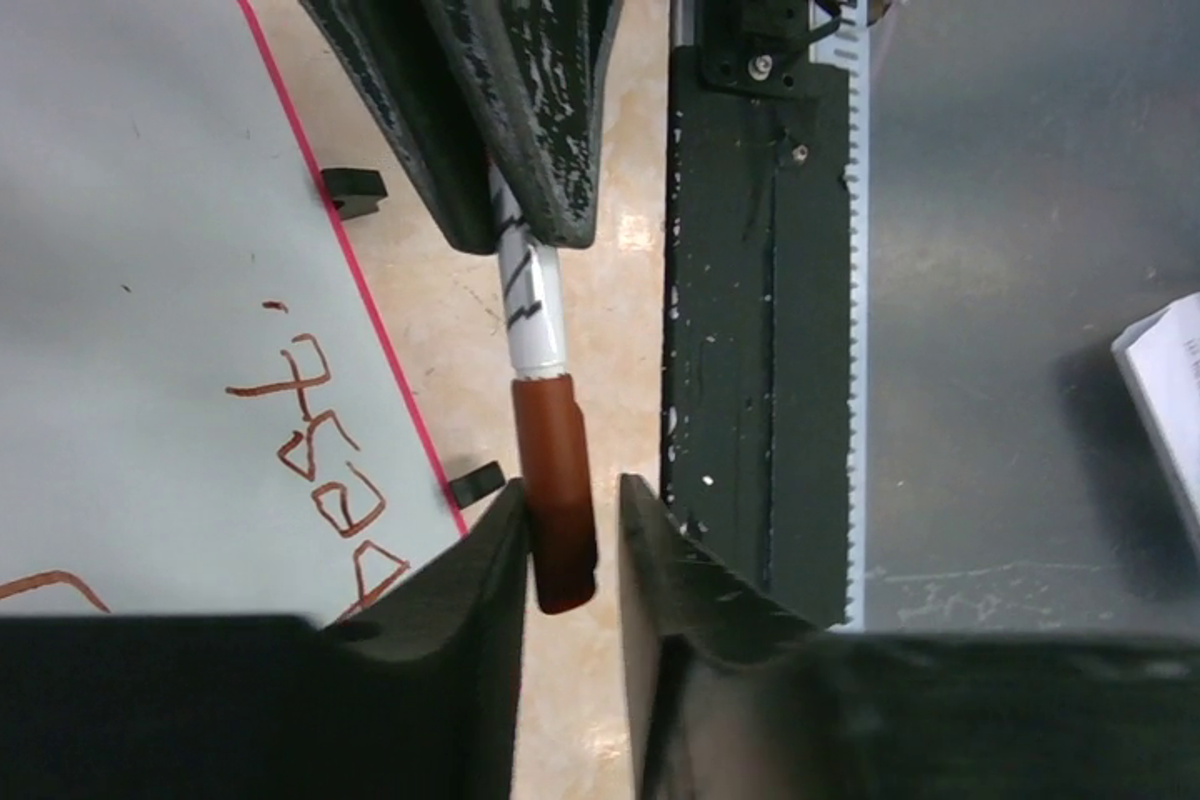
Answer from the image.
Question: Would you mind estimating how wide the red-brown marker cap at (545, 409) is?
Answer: 1.1 centimeters

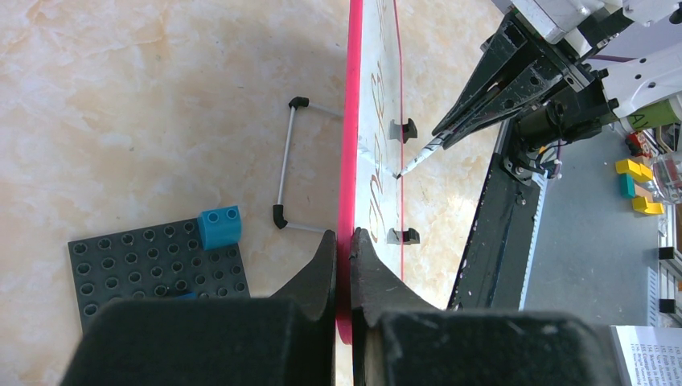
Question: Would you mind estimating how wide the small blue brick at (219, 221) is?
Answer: 3.5 centimeters

